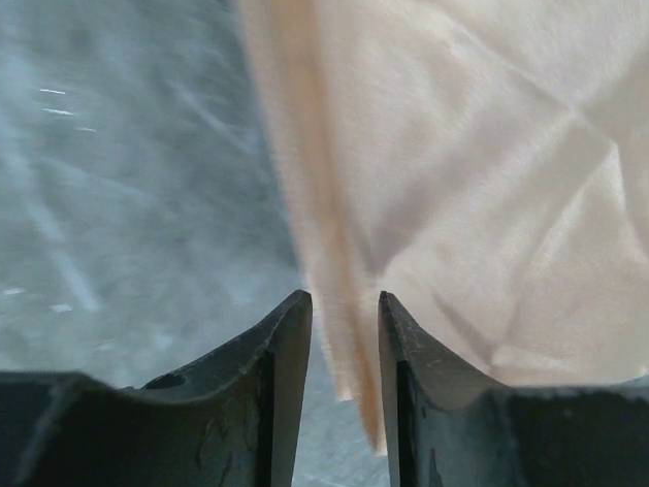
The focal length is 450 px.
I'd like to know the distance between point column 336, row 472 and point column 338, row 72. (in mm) about 182 mm
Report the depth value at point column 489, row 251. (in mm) about 160 mm
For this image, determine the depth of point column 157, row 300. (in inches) about 6.6 in
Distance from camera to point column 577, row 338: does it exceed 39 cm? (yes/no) no
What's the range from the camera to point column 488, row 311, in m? about 0.169 m
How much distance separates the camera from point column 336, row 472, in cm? about 21.5 cm
